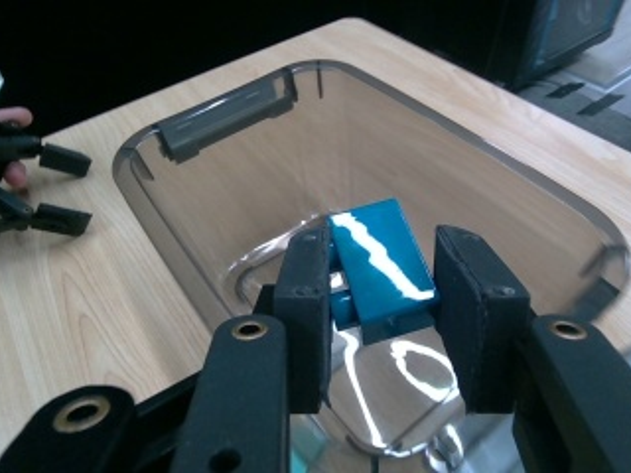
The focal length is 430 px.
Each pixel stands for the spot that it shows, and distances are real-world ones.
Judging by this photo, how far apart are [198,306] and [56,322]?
219 mm

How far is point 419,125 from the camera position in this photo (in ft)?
0.830

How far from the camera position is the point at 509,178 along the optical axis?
215mm

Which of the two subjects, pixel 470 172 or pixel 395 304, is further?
pixel 470 172

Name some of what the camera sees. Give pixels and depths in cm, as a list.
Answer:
- teal block (379,261): 10.0 cm

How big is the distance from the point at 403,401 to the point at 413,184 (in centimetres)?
14.0

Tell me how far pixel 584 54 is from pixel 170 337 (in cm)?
199.0

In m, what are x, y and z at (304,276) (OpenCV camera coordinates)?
(-0.002, 0.008, 0.081)

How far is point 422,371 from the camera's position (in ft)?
0.901

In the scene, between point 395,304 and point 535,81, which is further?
point 535,81

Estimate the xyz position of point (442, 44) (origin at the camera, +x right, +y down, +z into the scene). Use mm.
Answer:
(455, -686, 1491)

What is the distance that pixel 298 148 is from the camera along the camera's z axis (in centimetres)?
33.0

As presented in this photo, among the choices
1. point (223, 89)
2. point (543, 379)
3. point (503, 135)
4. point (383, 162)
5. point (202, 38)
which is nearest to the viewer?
point (543, 379)

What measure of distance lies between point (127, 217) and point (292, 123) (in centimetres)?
18.7

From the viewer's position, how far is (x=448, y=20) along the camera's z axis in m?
1.420

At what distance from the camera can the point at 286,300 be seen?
0.074 metres

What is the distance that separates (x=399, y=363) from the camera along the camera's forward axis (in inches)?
11.01

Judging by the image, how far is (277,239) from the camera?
36.1 centimetres
